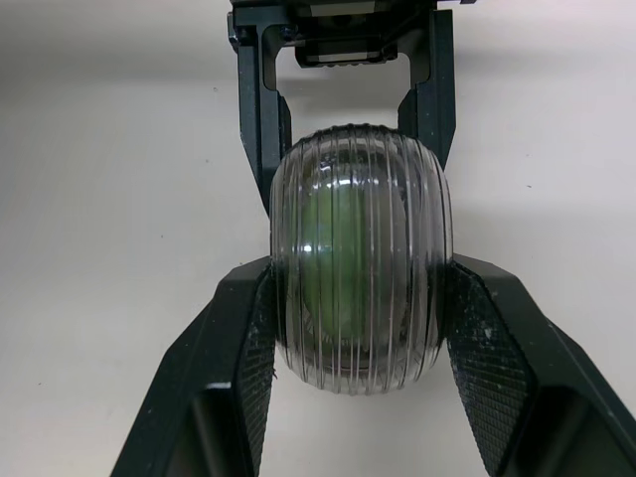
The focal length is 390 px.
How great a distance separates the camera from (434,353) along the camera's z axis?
9.2 centimetres

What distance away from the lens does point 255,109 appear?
137 millimetres

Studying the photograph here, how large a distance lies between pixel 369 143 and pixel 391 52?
8.6 centimetres

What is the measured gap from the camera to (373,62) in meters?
0.17

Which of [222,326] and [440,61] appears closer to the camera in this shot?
[222,326]

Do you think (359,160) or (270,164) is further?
(270,164)

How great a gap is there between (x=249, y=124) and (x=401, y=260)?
0.272 feet

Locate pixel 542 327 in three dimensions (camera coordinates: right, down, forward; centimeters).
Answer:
(3.7, 1.4, 6.4)

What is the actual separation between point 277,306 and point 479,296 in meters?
0.04

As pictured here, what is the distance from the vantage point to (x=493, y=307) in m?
0.07

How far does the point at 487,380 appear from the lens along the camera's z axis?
0.07 meters

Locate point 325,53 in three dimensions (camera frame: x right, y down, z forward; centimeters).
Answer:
(0.2, -7.6, 15.8)

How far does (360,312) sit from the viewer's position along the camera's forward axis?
82 millimetres

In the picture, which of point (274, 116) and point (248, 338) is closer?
point (248, 338)

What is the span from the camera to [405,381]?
9.1 cm

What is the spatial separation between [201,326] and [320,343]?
0.03m

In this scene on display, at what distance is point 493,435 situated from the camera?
0.225ft

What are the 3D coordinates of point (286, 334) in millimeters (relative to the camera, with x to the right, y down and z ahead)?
(-8, 22, 89)

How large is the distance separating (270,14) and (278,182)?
74mm

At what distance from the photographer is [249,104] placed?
137 mm
